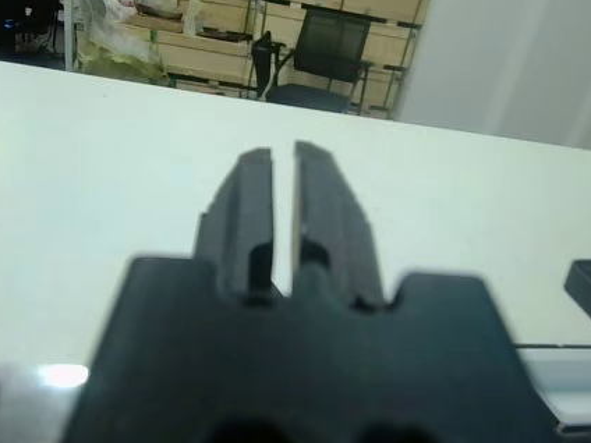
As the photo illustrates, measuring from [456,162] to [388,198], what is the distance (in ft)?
0.681

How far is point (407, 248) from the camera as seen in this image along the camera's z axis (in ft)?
1.083

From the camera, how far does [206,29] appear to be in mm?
2891

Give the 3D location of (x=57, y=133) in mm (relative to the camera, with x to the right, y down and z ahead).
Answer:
(-252, -94, 422)

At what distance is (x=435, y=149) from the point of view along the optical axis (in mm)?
607

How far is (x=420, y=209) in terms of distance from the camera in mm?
409

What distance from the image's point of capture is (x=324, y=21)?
2.557 meters

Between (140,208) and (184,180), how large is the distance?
0.218 feet

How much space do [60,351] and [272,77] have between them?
2.638m

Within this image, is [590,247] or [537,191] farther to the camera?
[537,191]

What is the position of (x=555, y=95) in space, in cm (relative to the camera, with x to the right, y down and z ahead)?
(171.6, -83.4, 270.0)

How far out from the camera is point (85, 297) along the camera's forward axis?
22.7 centimetres

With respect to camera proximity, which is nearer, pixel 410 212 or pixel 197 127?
pixel 410 212

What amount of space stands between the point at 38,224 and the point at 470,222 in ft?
1.210

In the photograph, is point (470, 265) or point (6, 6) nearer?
point (470, 265)

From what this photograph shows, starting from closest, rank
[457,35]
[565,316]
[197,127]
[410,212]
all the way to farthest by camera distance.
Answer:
[565,316], [410,212], [197,127], [457,35]

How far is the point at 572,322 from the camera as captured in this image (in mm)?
291

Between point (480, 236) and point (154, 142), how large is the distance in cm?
34.5

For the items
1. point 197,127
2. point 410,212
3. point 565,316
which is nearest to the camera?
point 565,316

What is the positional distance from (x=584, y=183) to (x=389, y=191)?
13.76 inches

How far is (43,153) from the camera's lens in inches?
14.69

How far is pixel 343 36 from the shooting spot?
258.6 cm

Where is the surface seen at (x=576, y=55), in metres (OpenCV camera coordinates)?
(1.793, -1.064, 2.587)
